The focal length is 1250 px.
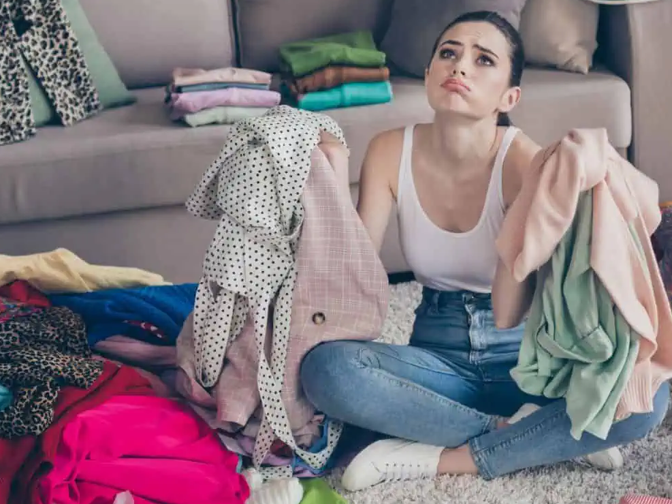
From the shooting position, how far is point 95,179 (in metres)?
2.92

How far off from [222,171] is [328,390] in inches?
17.1

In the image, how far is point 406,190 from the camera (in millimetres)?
2235

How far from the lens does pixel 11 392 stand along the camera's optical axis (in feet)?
7.02

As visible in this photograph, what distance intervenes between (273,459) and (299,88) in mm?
1111

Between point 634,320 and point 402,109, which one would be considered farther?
point 402,109

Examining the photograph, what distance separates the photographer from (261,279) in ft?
7.15

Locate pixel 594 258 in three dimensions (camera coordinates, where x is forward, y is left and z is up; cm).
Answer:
(195, -41, -1)

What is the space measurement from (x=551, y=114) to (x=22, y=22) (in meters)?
1.31

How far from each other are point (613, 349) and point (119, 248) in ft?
4.57

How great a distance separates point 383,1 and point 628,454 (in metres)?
1.61

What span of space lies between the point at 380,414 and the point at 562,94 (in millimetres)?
1191

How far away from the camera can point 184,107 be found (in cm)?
297

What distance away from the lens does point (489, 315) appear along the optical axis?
7.31 feet

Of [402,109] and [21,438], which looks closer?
[21,438]

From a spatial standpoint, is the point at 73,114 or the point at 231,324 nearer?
the point at 231,324

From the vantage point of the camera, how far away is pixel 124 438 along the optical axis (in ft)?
6.79

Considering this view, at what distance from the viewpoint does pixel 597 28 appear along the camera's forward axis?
3199mm

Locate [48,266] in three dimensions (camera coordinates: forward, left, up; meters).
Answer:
(2.50, 0.56, -0.03)

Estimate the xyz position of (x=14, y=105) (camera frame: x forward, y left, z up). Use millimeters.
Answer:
(3026, 765, 350)

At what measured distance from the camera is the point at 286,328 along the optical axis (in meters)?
2.19
